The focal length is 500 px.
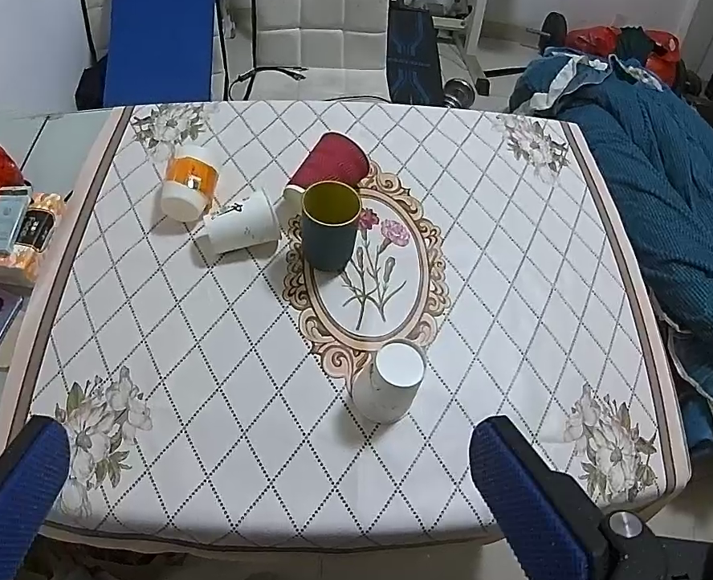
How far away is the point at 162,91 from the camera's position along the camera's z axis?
3.755ft

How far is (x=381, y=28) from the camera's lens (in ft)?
4.350

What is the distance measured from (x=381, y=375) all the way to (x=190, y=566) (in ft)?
2.987

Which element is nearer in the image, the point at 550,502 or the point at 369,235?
the point at 550,502

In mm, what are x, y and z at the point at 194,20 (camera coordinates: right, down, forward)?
(-404, -719, 1118)

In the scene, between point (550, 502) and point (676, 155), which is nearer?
point (550, 502)

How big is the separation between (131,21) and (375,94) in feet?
2.383

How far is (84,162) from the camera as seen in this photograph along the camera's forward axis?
70.9 cm

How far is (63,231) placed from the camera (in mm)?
628

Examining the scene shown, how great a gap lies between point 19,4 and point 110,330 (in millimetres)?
857

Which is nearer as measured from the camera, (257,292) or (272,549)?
(272,549)

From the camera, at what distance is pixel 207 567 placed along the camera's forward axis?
3.390ft

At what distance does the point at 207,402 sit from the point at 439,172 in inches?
19.56

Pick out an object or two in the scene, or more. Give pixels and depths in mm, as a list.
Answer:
- red cup [330,161]: 657 mm
- table [232,373]: 556 mm
- blue quilt [690,227]: 1262 mm
- dark green cup [330,223]: 606 mm
- orange-and-white cup [189,183]: 621 mm
- white paper cup [240,230]: 607 mm

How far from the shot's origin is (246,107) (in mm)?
811

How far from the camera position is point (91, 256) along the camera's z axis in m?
0.616

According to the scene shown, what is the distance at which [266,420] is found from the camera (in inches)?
20.91

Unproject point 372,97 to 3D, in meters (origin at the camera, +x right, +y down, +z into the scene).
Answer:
(0.059, -0.552, 1.356)
